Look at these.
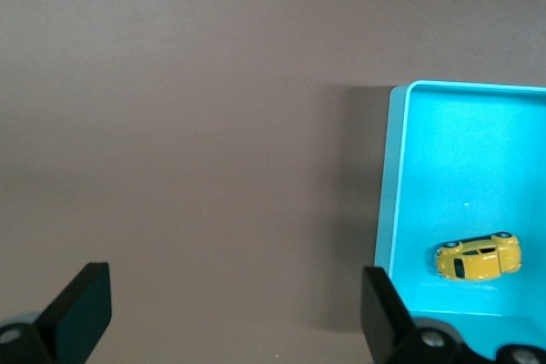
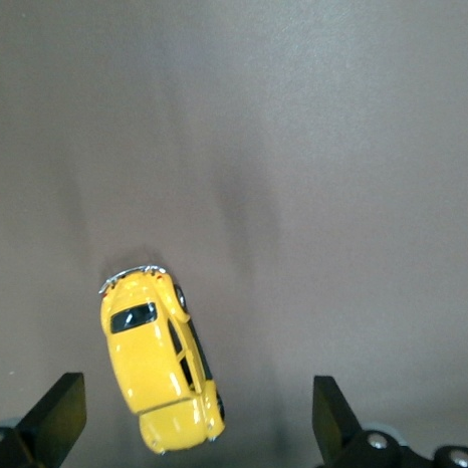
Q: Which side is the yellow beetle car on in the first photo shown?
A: right
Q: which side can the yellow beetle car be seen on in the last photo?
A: left
